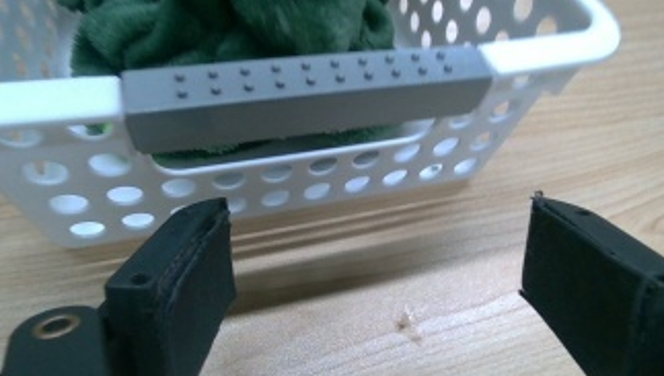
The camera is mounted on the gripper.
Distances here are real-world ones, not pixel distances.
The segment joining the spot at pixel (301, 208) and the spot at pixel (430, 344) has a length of 6.5 cm.
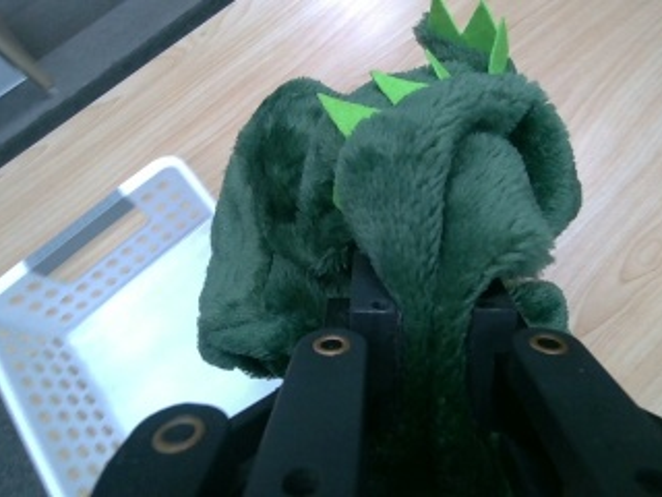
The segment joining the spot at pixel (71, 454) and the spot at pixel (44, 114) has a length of 128.4 cm.
